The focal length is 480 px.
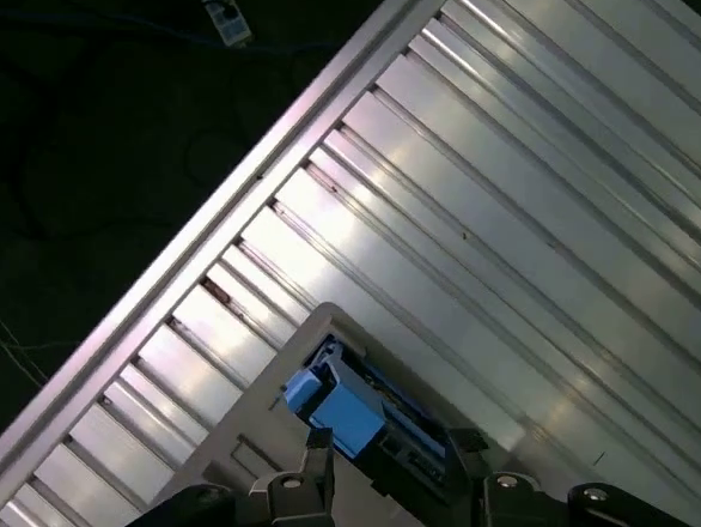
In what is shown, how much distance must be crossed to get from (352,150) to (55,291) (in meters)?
1.121

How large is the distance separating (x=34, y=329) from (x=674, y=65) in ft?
4.514

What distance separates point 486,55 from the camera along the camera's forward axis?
0.376 meters

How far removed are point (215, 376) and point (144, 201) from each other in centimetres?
96.5

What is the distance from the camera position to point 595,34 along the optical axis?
0.370 metres

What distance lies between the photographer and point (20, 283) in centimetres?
120.0

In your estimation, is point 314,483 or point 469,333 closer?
point 314,483

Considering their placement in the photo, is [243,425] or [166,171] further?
[166,171]

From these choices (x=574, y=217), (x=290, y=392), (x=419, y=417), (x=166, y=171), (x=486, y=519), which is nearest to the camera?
(x=486, y=519)

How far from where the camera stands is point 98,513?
359 millimetres

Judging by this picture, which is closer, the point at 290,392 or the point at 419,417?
the point at 290,392

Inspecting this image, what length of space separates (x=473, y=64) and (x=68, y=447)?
17.05 inches

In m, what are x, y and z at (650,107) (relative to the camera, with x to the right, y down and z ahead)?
(0.237, -0.124, 0.367)

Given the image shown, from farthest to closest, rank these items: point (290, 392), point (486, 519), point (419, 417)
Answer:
point (419, 417) → point (290, 392) → point (486, 519)

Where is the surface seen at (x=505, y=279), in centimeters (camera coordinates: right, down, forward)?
(12.0, 1.3, 36.4)

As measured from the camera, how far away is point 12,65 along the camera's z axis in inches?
46.32

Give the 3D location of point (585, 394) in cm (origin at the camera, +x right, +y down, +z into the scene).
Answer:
(18.1, 10.1, 35.7)

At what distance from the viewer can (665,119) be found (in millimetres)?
366

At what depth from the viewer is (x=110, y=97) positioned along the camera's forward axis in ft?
3.977

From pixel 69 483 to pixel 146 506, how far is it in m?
0.061

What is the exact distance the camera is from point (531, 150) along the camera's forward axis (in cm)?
36.9

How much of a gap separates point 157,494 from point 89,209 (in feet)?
3.411

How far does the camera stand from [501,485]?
0.365 ft
